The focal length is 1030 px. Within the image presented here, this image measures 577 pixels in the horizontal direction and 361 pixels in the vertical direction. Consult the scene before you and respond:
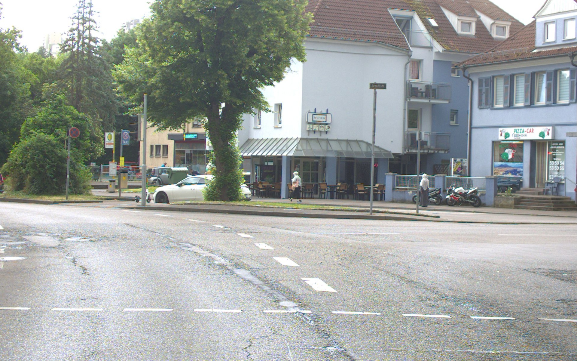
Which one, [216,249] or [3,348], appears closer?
[3,348]

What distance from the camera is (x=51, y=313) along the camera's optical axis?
10.2 meters

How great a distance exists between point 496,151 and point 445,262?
123ft

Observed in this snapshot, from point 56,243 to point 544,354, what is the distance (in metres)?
12.1

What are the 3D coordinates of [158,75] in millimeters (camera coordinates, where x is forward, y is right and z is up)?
(38535, -4786, 3781)

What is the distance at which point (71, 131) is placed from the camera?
1724 inches

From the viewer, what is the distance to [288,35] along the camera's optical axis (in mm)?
37907

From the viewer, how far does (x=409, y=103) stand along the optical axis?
5832 cm

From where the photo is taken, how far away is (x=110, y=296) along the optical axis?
11.5m

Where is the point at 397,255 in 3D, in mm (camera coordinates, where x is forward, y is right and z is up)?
(18143, 1955, -1377)

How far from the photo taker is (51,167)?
43020 mm

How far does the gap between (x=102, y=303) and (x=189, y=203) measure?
26.8 meters

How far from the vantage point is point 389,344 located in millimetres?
8875

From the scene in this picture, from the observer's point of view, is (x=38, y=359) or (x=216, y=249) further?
(x=216, y=249)

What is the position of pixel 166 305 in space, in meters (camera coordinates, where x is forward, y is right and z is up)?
(10.86, -1.26, -1.35)

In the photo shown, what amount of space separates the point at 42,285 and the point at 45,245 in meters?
6.48

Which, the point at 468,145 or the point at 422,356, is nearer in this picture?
the point at 422,356

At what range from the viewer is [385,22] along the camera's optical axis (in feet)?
196

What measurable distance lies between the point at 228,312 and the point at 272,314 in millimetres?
467

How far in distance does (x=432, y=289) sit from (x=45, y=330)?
570cm

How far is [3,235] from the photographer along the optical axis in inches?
812

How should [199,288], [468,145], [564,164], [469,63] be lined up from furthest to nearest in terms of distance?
[468,145]
[469,63]
[564,164]
[199,288]

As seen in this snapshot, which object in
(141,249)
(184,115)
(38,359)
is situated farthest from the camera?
(184,115)
